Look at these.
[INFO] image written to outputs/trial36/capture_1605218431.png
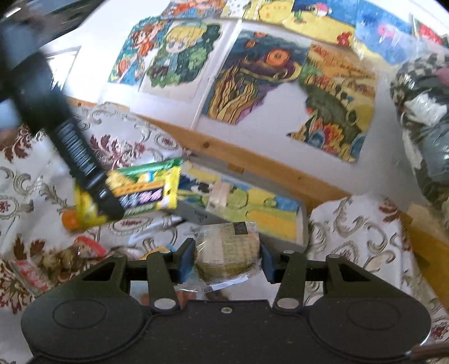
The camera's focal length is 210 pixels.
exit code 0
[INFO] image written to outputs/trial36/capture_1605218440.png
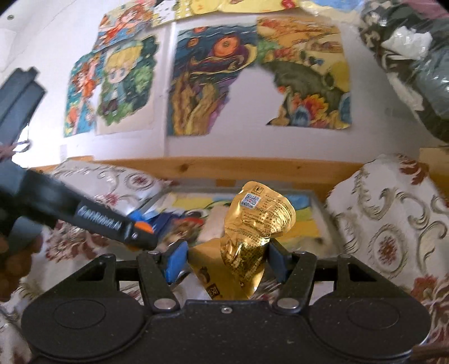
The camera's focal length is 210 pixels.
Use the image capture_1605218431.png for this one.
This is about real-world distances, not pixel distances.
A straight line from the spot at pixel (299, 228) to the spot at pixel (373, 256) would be 188 mm long.
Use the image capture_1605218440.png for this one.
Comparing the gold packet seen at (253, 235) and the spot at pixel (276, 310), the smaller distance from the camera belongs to the spot at pixel (276, 310).
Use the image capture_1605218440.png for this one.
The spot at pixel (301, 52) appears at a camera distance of 470 mm.
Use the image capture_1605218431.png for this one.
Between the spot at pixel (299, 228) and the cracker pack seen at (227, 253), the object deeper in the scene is the spot at pixel (299, 228).
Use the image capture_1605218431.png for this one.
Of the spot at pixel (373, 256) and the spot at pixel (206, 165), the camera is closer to the spot at pixel (373, 256).
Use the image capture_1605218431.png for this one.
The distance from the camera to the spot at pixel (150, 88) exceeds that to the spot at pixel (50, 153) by 374 mm.
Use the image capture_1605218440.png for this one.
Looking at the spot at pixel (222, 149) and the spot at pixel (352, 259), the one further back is the spot at pixel (222, 149).
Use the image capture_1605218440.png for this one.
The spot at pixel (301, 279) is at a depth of 70 mm.
